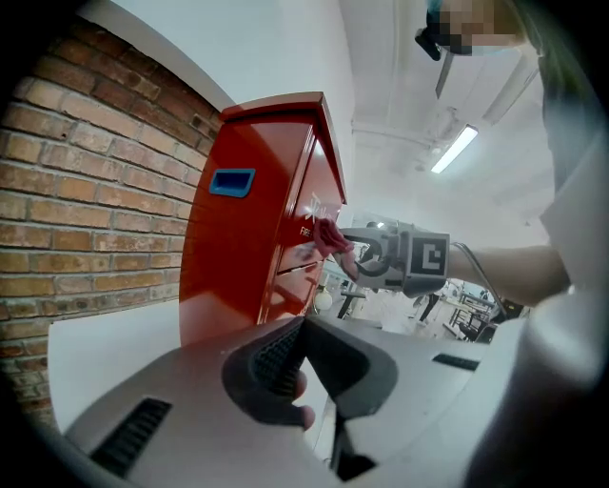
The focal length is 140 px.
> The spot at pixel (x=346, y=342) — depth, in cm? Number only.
6.7
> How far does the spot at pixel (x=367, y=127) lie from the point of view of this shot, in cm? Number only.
169.5
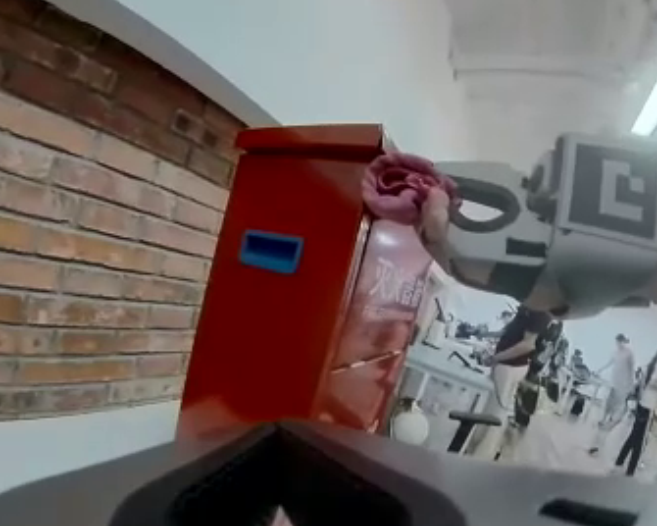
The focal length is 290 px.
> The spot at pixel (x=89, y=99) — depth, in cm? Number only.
35.7
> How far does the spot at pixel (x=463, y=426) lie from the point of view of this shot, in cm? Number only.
125.8
